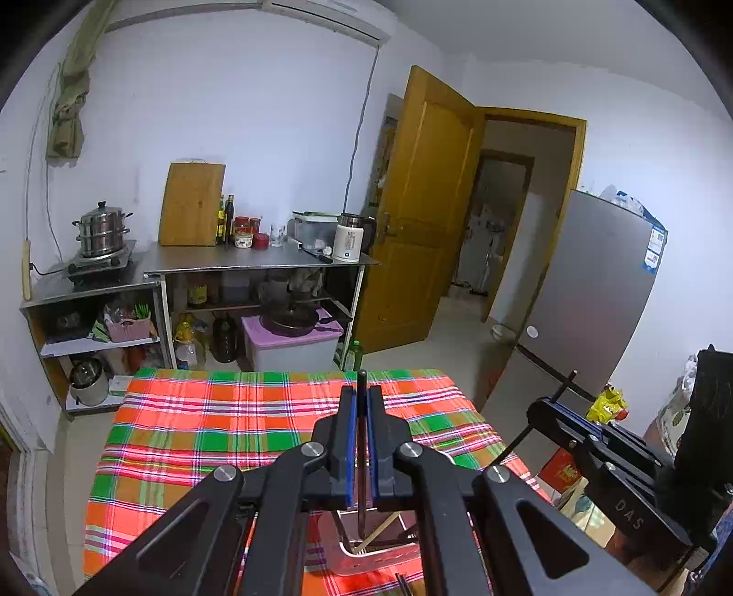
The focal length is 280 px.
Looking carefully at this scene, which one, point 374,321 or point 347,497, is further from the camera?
point 374,321

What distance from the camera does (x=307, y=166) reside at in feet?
4.802

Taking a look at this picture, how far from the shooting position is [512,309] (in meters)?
2.791

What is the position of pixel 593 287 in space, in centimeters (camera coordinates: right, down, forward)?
(93.1, -13.3, 85.0)

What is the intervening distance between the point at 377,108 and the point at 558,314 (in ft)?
5.371

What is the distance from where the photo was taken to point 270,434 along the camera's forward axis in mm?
427

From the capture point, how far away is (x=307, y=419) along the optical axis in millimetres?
493

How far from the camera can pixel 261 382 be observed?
0.555m

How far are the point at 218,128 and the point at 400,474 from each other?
163.3 cm

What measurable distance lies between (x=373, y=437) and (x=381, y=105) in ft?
6.657

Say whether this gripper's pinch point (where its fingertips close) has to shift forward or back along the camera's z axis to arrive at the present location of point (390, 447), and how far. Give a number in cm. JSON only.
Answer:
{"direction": "back", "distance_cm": 4.9}

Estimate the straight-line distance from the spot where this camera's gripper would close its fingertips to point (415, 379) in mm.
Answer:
574

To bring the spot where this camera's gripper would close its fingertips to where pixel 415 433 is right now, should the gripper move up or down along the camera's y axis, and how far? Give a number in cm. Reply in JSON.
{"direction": "down", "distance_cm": 17.5}

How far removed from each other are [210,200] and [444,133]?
1.447m

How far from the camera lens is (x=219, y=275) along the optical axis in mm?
1363

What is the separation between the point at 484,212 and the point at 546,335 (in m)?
3.012

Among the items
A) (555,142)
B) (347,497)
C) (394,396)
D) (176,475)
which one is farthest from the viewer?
(555,142)

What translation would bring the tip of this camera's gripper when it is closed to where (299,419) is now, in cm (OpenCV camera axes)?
(-11.7, 14.7, 35.7)

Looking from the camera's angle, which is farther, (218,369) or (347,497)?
(218,369)

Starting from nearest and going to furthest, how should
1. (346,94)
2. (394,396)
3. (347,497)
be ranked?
(347,497), (394,396), (346,94)

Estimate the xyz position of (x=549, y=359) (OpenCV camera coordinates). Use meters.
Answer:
(0.825, 0.173, 1.045)

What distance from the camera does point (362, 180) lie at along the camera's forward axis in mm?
1722

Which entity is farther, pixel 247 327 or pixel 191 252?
pixel 247 327

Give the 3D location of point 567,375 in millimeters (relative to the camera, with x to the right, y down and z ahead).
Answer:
(884, 236, 971)

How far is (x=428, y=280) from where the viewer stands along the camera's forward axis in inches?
80.22

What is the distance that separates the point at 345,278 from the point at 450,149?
1.116 m

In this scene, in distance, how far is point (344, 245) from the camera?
4.525 feet
